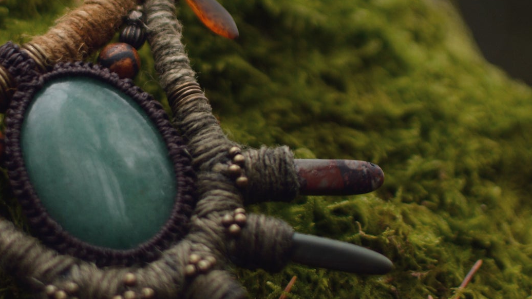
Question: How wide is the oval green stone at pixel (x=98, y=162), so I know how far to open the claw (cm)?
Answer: 3 cm.

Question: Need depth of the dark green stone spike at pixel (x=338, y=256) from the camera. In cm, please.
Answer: 19 cm.

